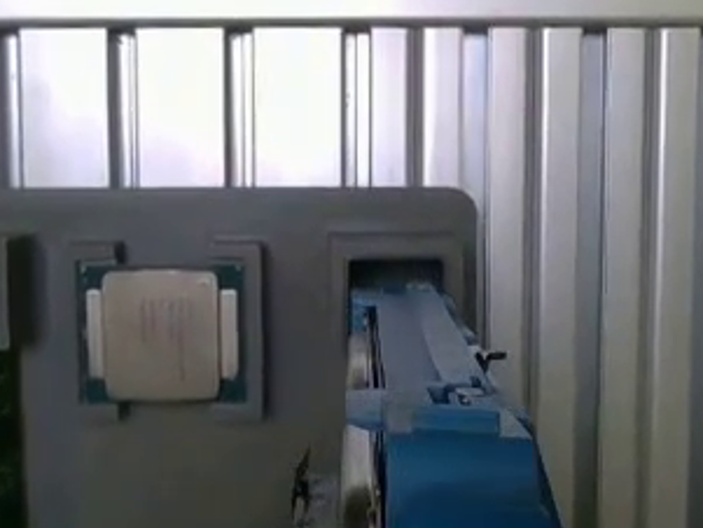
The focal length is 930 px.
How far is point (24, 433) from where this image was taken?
30.9cm

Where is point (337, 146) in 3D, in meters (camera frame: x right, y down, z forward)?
(-0.005, -0.040, 0.310)

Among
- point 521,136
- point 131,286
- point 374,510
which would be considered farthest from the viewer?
point 521,136

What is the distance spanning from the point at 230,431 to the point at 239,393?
0.055ft

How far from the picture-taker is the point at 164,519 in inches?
12.32

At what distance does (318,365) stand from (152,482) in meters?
0.068

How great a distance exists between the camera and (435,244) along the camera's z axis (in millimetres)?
289

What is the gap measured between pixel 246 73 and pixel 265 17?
20 millimetres

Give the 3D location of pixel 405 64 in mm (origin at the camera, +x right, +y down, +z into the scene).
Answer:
(18, -67, 308)

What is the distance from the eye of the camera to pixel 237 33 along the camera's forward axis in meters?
0.308

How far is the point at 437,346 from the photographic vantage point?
7.00 inches

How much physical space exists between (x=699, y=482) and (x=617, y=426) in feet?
0.115

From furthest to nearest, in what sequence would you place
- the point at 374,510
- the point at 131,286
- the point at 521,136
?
the point at 521,136, the point at 131,286, the point at 374,510

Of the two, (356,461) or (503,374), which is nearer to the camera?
(356,461)

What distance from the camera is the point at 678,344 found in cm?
31.8

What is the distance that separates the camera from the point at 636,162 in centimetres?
31.3

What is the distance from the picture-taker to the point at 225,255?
0.299 m

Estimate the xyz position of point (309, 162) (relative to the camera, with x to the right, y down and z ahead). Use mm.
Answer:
(-14, -34, 310)

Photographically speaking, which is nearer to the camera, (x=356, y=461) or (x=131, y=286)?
(x=356, y=461)

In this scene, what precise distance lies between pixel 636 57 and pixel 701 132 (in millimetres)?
34

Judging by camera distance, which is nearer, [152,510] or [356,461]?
[356,461]

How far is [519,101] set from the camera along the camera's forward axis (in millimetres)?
310

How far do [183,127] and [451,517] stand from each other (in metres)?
0.218
